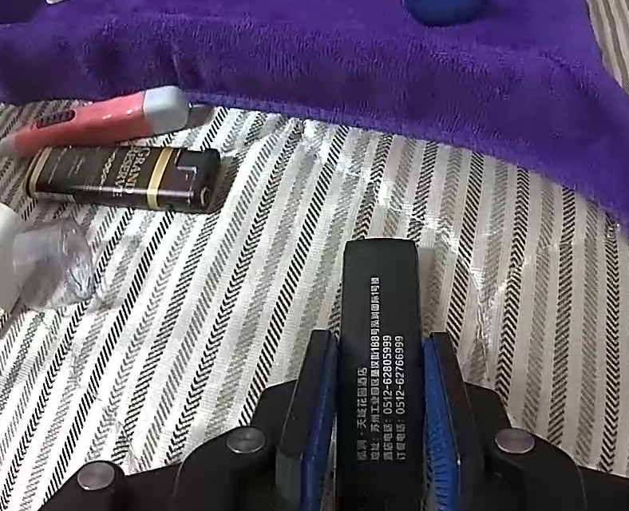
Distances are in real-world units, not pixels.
Point (398, 112) and point (203, 270) sit about 0.08 m from each other.
The image puts point (476, 394) at a depth of 0.09 m.
The camera sees point (398, 112) at a depth of 0.15 m.
